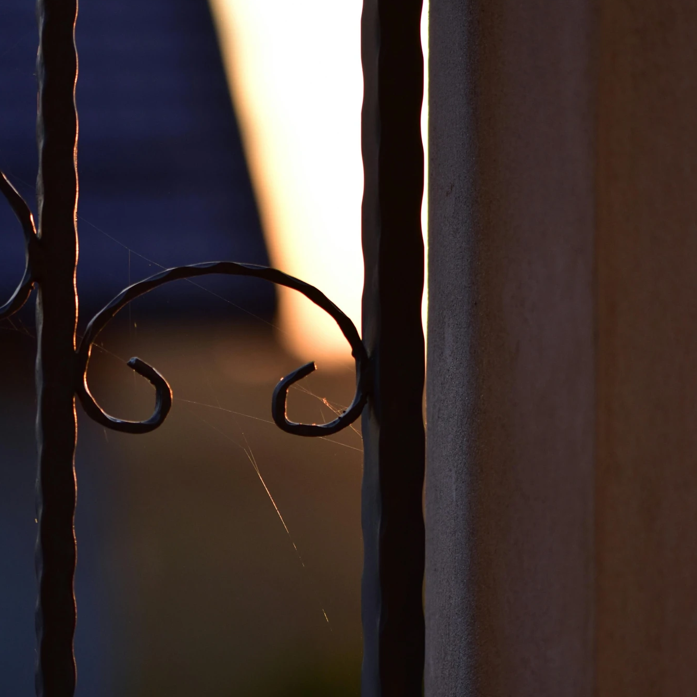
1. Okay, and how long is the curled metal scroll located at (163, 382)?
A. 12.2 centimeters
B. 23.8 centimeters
A. 12.2 centimeters
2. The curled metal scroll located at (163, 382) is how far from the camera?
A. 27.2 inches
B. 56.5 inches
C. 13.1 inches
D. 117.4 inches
A. 27.2 inches
